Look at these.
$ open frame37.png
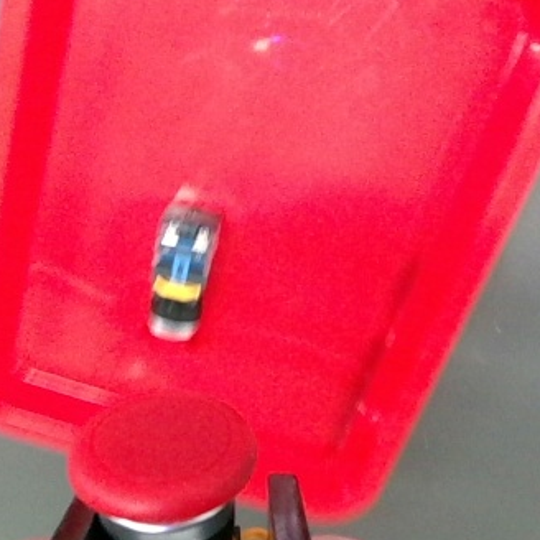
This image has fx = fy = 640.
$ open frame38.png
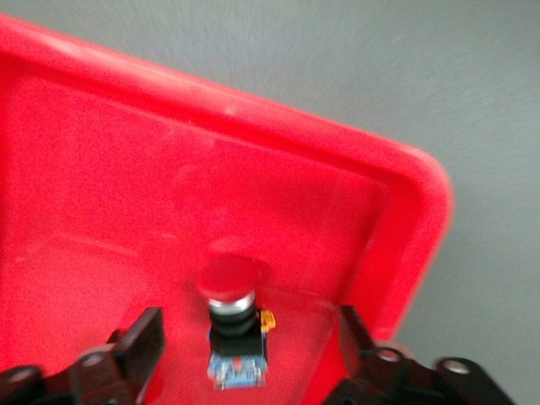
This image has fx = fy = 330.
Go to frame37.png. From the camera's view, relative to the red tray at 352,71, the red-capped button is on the left.
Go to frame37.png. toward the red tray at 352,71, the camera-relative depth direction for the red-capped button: farther
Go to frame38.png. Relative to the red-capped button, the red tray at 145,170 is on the left in the image.
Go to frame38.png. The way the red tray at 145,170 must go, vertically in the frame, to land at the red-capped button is down.
